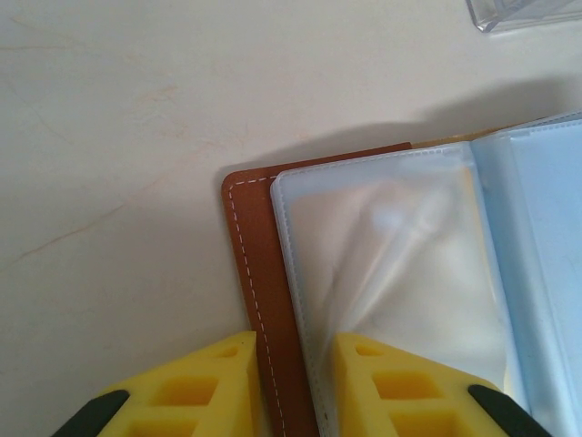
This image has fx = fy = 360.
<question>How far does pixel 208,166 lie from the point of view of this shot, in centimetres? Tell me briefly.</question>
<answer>In camera coordinates, pixel 208,166 has a depth of 9.7 centimetres.</answer>
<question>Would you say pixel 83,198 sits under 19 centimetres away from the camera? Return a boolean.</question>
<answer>True</answer>
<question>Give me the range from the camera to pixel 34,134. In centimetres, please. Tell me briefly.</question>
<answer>The camera is separated from pixel 34,134 by 8.4 centimetres.</answer>
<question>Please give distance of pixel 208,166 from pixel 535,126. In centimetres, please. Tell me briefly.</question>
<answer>The straight-line distance between pixel 208,166 and pixel 535,126 is 9.5 centimetres.</answer>
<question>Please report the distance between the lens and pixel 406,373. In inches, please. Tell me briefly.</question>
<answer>Measured from the camera, pixel 406,373 is 2.8 inches away.</answer>
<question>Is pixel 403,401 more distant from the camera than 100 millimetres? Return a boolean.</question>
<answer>False</answer>
